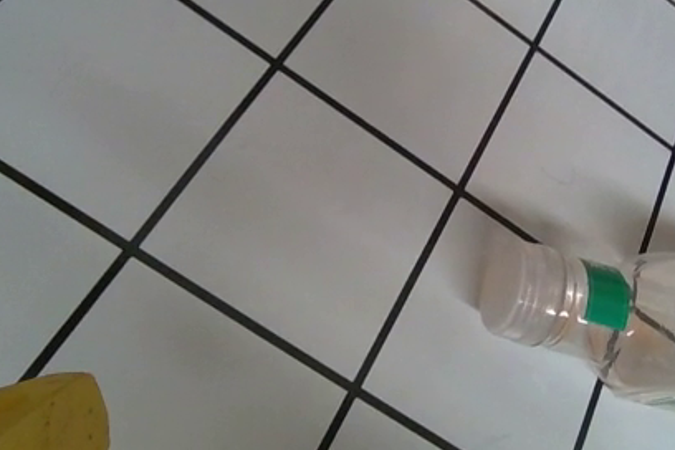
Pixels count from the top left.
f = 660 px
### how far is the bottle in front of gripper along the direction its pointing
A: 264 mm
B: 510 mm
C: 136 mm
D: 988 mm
C

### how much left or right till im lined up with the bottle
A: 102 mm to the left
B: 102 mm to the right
B

